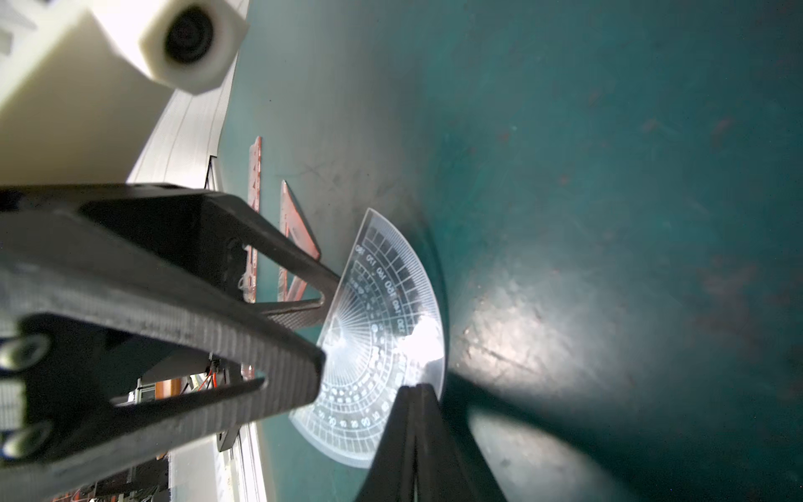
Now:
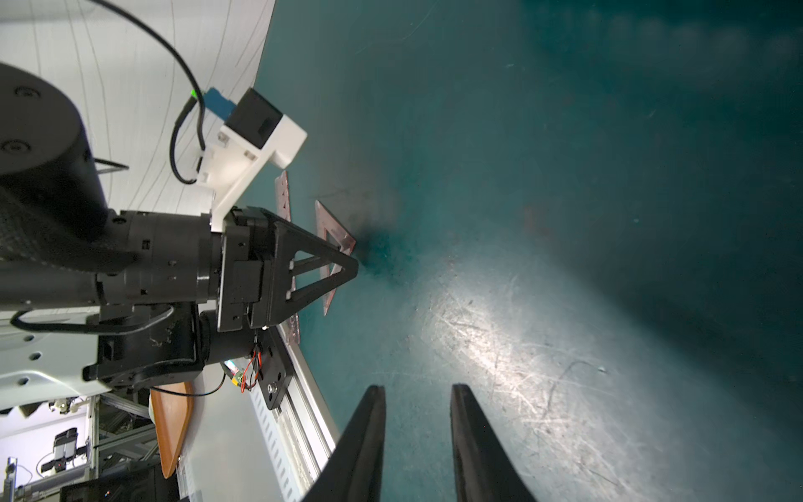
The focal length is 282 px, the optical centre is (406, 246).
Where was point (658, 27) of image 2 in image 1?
out of view
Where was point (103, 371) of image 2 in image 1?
moved
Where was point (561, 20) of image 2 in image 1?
out of view
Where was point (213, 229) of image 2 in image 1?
moved
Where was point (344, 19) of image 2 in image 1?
out of view
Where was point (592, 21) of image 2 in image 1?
out of view
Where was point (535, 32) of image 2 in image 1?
out of view
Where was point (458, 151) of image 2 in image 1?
[508, 60]
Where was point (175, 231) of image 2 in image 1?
moved
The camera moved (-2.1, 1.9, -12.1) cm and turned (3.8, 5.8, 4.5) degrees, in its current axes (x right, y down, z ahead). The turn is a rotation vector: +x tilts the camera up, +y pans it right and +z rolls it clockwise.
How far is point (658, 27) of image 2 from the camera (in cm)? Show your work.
In image 1: out of view, so can't triangulate
Estimated depth ≈ 14.1 cm
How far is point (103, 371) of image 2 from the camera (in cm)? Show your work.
In image 1: it moved, so can't triangulate
Estimated depth ≈ 24.5 cm
